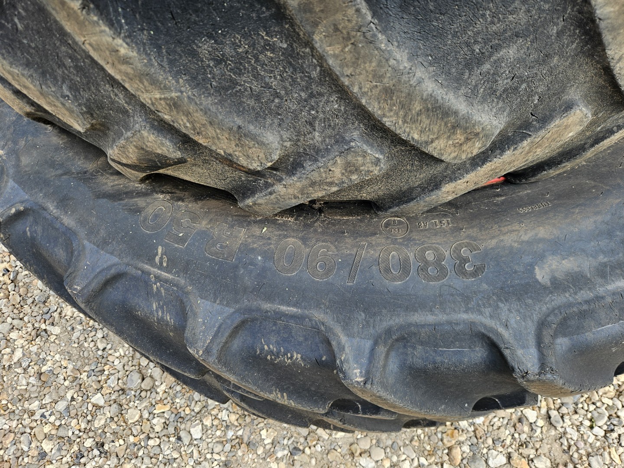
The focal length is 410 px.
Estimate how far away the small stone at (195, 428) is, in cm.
119.1
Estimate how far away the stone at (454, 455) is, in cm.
111.1
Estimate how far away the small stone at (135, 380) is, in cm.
125.7
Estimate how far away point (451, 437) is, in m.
1.118
